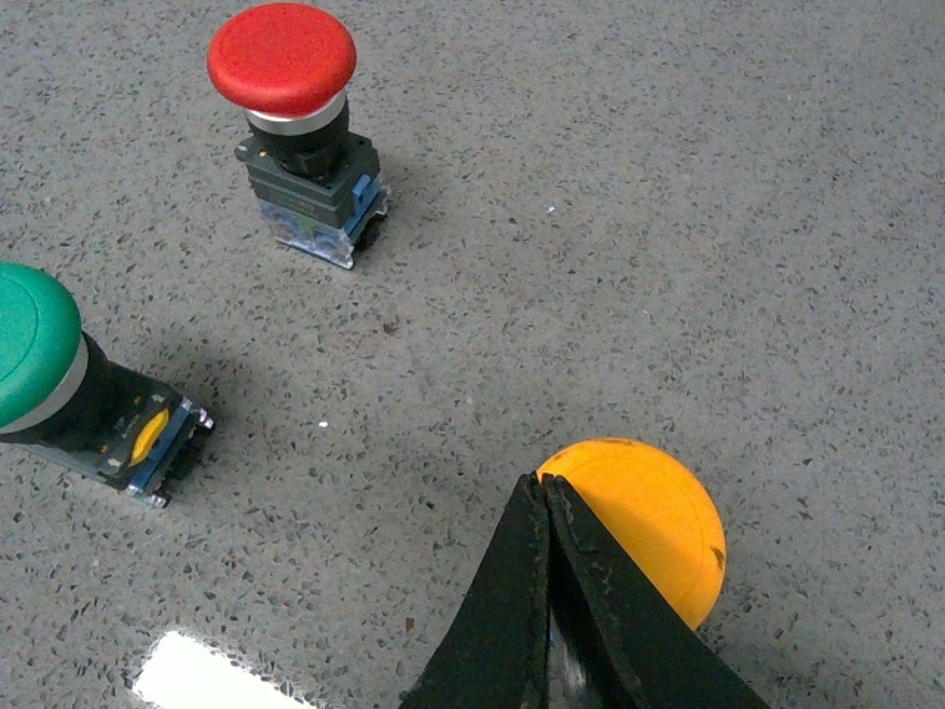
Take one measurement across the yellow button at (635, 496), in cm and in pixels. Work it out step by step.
Actual span ≈ 3.5 cm
Edge pixels: (581, 442), (722, 582)
Apparent span = √((722 - 581)² + (582 - 442)²) = 199 px
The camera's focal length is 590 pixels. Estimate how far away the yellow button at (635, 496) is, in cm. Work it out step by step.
Distance = focal length × actual span / apparent span = 590 × 3.5 / 199 = 10.4 cm
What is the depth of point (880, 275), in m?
0.231
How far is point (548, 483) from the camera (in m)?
0.093
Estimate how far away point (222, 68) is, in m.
0.150
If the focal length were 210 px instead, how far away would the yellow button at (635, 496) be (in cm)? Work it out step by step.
Distance = focal length × actual span / apparent span = 210 × 3.5 / 199 = 3.7 cm
